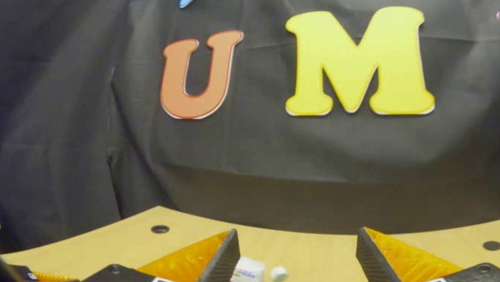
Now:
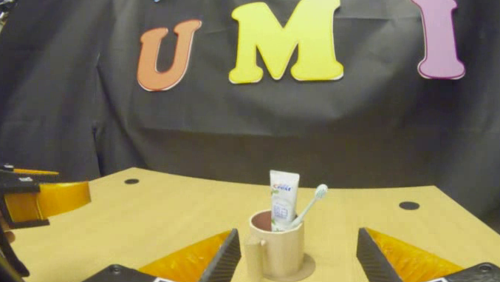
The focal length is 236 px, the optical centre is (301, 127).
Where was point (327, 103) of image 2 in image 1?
[415, 143]
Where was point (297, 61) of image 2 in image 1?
[377, 90]
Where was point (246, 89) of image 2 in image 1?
[309, 123]
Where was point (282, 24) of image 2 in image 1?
[355, 40]
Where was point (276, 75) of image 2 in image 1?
[351, 107]
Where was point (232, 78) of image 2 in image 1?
[290, 109]
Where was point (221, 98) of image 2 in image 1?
[274, 133]
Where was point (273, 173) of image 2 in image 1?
hidden
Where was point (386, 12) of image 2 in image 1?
[471, 33]
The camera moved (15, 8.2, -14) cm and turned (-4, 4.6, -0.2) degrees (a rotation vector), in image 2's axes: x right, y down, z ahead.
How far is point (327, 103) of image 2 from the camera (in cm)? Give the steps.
Same point in image 1: (415, 143)
Lens distortion: too large to triangulate
Depth ≈ 66.1 cm
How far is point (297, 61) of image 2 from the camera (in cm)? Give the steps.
Same point in image 1: (377, 90)
Lens distortion: too large to triangulate
Depth ≈ 67.2 cm
